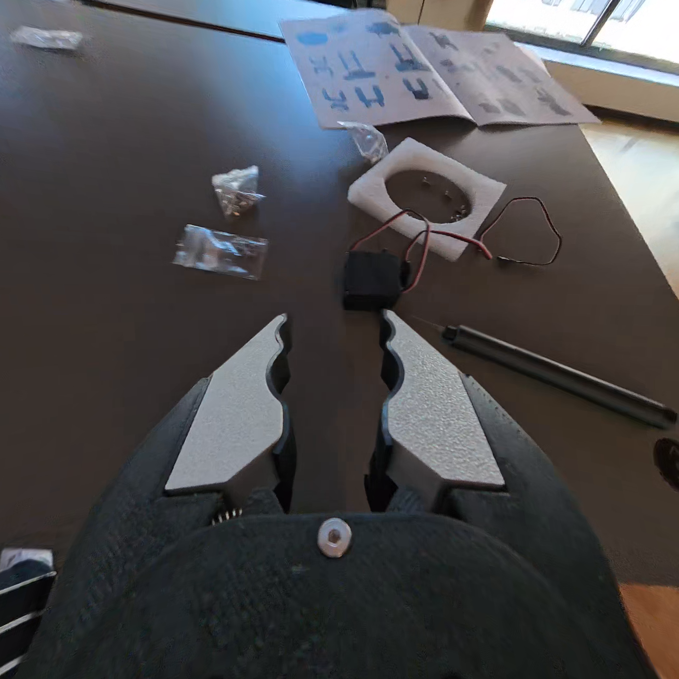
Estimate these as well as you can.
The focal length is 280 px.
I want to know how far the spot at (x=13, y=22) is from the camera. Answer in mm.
337 millimeters, roughly.
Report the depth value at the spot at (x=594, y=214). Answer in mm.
Close to 308 millimeters.
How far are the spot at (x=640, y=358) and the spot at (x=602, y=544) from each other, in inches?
I get 5.9 inches.
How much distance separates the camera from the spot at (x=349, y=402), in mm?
Maybe 183 millimeters.
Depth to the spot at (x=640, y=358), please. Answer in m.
I'd say 0.227 meters.
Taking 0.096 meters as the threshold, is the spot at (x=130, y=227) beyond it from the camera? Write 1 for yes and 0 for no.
1
